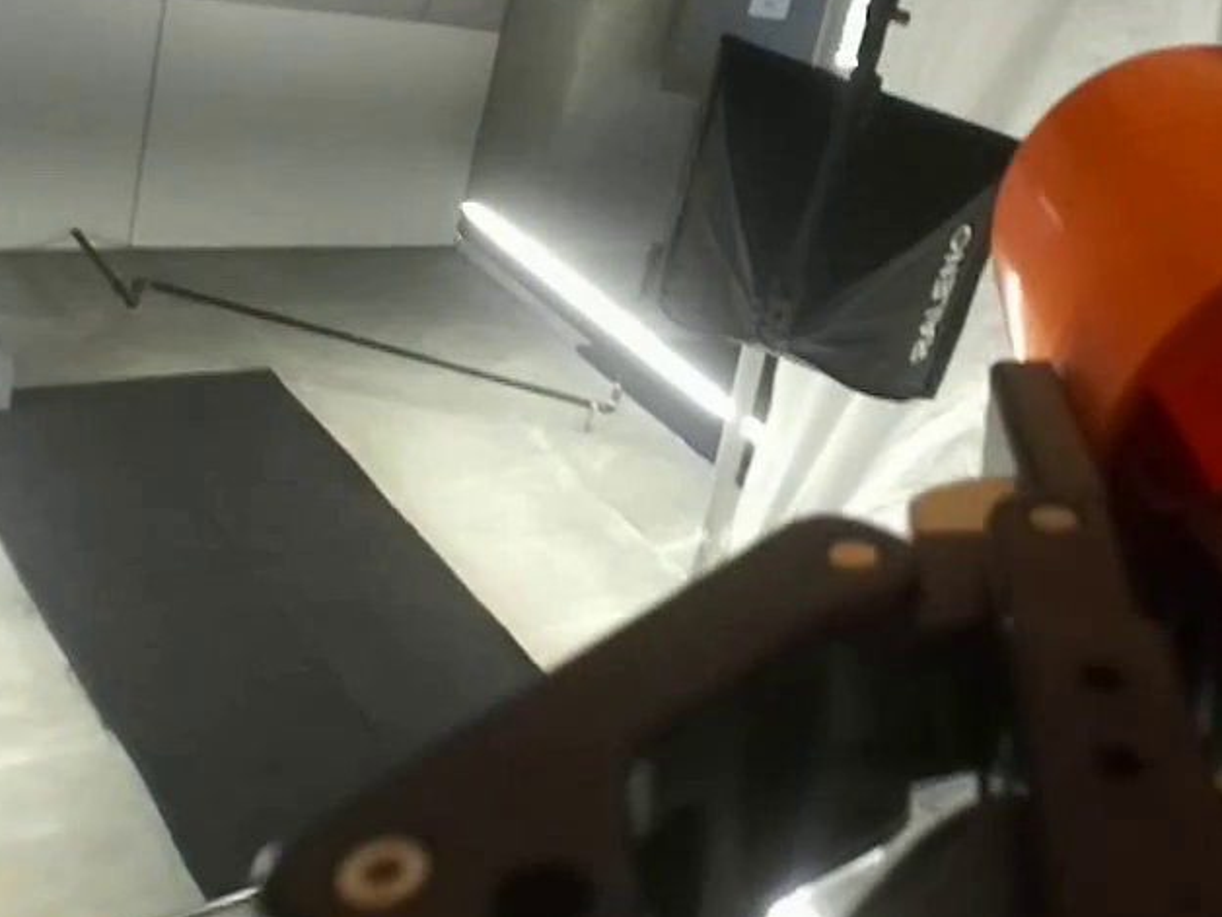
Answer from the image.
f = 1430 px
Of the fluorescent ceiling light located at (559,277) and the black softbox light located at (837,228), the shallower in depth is the black softbox light.
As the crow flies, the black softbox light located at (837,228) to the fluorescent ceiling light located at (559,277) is 418 cm.
